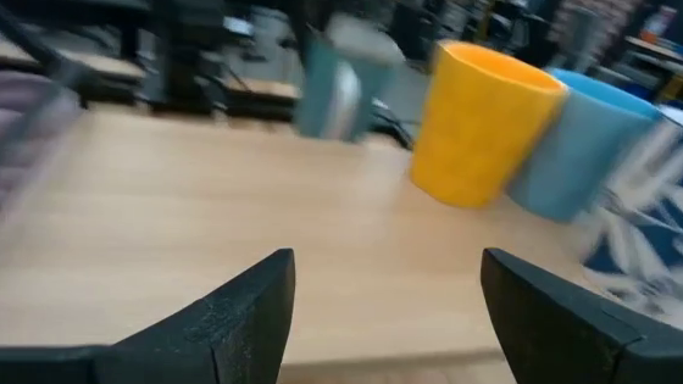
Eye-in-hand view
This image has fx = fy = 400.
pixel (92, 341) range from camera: 15 cm
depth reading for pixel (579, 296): 7 cm
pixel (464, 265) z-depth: 24 cm
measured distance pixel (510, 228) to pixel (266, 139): 19 cm
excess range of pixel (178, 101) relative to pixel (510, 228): 32 cm
